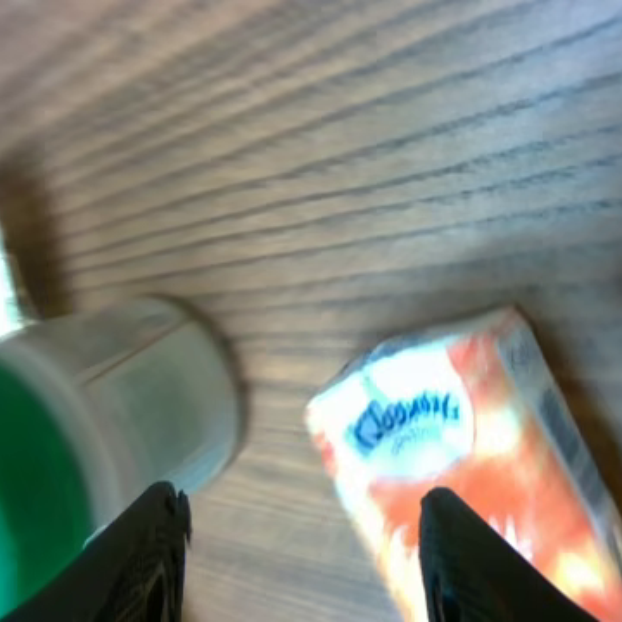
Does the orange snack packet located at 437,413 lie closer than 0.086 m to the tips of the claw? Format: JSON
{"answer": true}
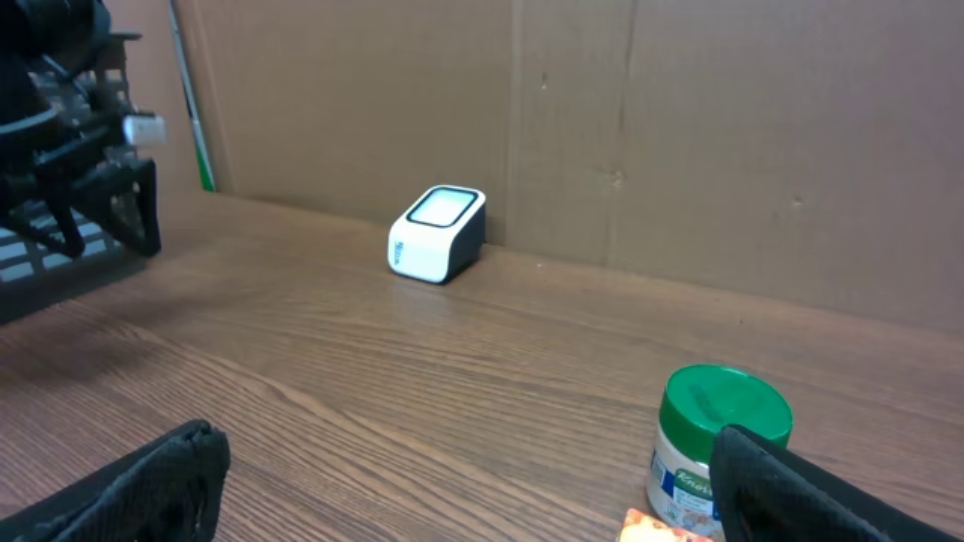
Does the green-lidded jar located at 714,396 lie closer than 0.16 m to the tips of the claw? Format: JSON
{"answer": false}
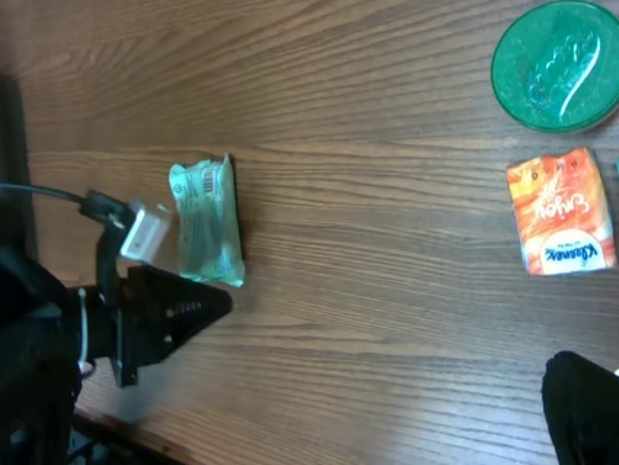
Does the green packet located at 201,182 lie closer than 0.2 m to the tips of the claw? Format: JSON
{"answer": false}
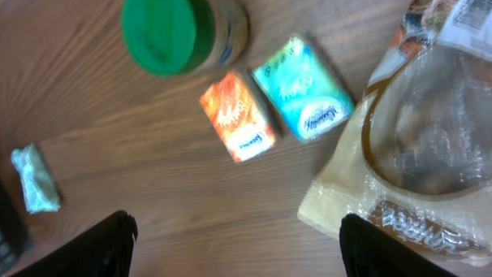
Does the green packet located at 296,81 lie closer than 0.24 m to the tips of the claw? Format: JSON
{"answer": true}
